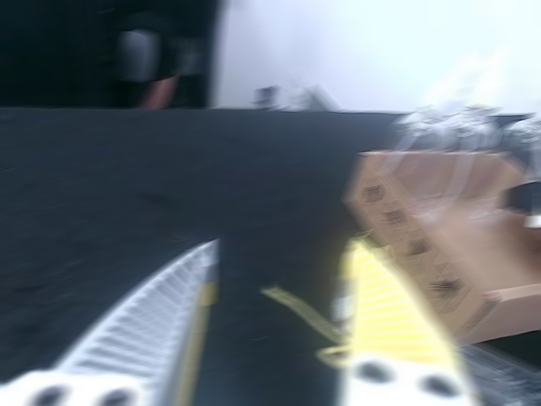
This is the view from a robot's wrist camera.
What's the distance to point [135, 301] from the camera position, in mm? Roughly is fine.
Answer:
Roughly 100 mm
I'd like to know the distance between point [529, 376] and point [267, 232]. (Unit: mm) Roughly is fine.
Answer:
Roughly 199 mm
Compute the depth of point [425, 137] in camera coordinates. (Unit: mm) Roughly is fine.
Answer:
Roughly 300 mm
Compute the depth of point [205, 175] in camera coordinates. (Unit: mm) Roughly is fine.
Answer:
Roughly 374 mm
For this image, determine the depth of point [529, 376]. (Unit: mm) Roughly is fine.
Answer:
Roughly 239 mm
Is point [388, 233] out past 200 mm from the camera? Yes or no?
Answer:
Yes
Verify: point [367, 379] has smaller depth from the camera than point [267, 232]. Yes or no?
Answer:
Yes
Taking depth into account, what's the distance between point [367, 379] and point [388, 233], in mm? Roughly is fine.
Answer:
Roughly 242 mm
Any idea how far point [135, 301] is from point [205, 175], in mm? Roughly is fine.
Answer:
Roughly 279 mm
